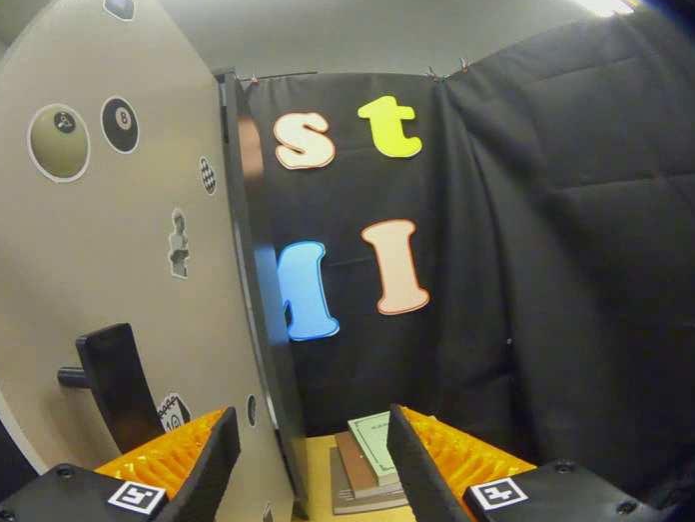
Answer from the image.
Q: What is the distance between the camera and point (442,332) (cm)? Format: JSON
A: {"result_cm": 96.8}
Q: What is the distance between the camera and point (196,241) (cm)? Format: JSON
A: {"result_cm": 27.8}
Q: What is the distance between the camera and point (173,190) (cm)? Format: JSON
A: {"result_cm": 23.9}
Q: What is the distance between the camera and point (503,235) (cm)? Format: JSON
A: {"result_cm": 89.0}
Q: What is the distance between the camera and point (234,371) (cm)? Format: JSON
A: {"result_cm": 31.5}
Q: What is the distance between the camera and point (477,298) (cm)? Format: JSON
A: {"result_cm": 93.4}
